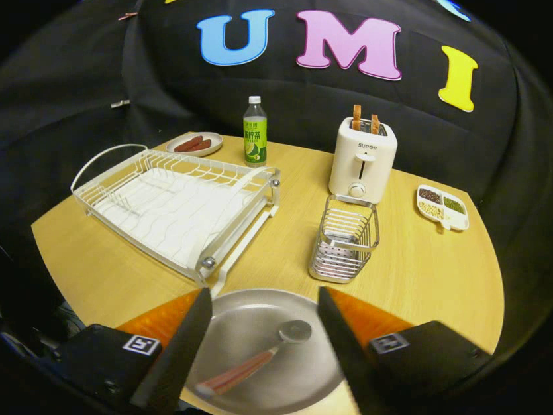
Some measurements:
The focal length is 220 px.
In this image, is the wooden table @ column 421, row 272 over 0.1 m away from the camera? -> yes
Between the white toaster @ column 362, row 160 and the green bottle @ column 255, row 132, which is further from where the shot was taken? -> green bottle
